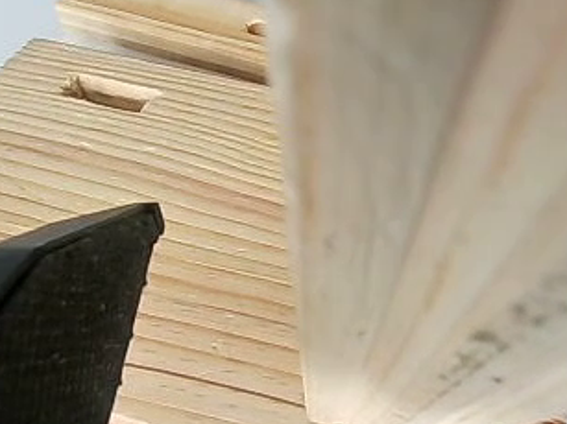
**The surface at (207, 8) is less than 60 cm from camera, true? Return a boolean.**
true

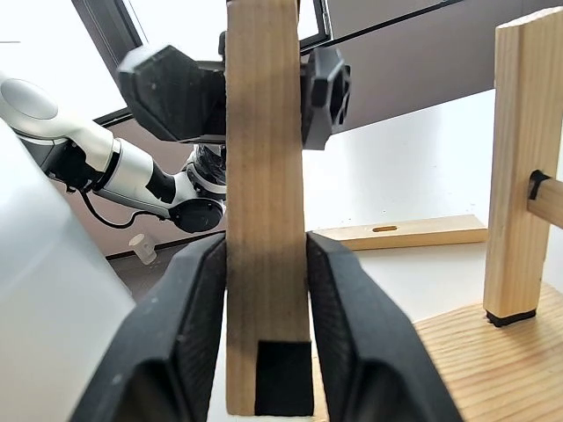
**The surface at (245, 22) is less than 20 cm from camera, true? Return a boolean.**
true

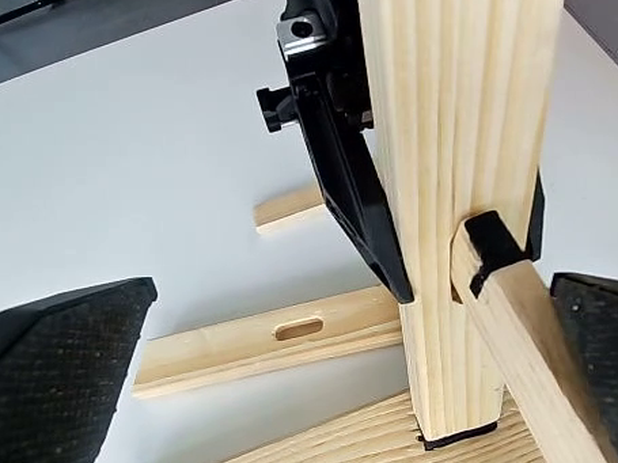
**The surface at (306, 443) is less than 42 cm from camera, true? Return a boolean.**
true

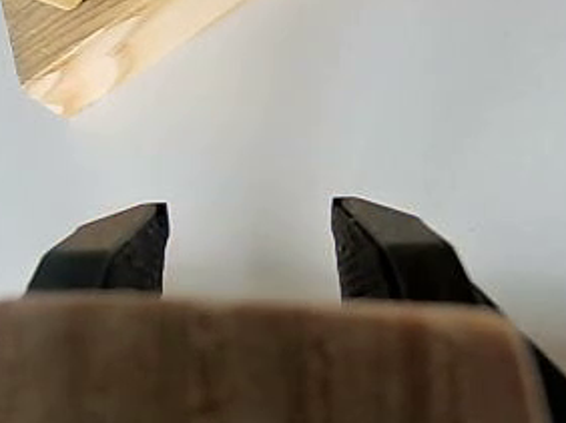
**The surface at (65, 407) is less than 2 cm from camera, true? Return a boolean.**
false

